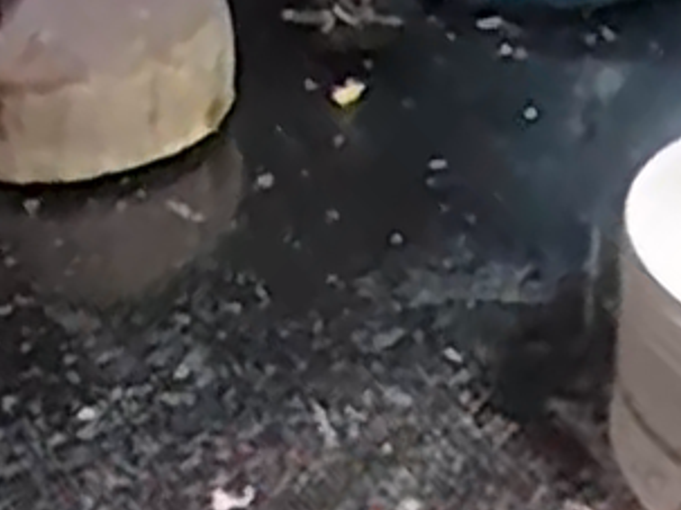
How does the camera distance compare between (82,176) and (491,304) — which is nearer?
(491,304)

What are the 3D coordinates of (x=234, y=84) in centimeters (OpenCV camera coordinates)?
(-3.3, -5.3, 47.5)

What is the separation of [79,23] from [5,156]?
0.154ft

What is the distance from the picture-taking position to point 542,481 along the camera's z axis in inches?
13.63

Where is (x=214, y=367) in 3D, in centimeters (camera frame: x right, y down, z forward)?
(-3.1, 2.8, 38.2)

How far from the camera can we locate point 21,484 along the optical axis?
350mm

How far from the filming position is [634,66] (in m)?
0.505

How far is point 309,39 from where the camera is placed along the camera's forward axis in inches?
19.90

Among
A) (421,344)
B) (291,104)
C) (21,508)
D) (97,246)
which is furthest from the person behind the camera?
(291,104)

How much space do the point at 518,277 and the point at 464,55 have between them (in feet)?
0.395

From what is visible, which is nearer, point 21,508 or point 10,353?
point 21,508

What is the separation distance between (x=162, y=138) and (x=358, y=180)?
0.191 ft

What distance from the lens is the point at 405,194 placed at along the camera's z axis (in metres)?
0.439

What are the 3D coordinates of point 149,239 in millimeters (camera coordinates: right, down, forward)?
(-54, -4, 428)

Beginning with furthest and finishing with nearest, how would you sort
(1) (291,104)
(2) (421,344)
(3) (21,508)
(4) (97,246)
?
(1) (291,104), (4) (97,246), (2) (421,344), (3) (21,508)

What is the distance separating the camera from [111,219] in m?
0.442

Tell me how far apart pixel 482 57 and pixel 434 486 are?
0.656ft

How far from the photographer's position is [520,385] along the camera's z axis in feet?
1.219

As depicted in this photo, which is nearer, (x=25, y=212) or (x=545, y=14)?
(x=25, y=212)

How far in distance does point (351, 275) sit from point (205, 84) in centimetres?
8.5

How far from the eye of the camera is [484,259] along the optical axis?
414mm

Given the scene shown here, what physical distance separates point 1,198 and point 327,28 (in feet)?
0.389

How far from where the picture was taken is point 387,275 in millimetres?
409
